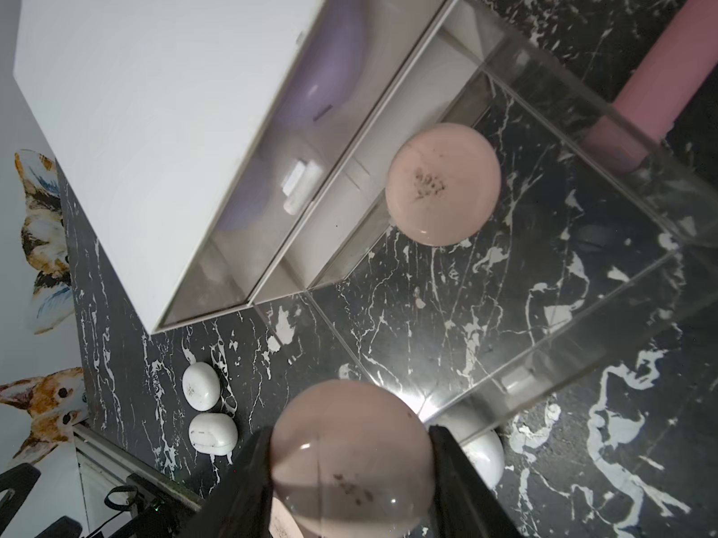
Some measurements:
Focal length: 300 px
camera to the pale pink case @ (352, 465) distance pls
Measure in cm. Digits only. -> 7.4
Which is the more faraway one, the point at (498, 21) or the point at (690, 85)? -> point at (498, 21)
Estimate the camera's range to the point at (477, 330). Measure in cm. Digits only. -> 19.9
Which sits further from the lens, the point at (9, 455) or the point at (160, 379)? -> point at (9, 455)
Distance, the pale pink case @ (352, 465) to the point at (690, 85), in cm? Digits only. -> 19.6
I'm wondering how far the point at (477, 330) is from the point at (455, 347). Measure in cm. Digits only. -> 1.8
I'd like to know how much farther the point at (455, 347) is than the point at (558, 265) from where the camera is. Measure in cm. Digits only. -> 3.1
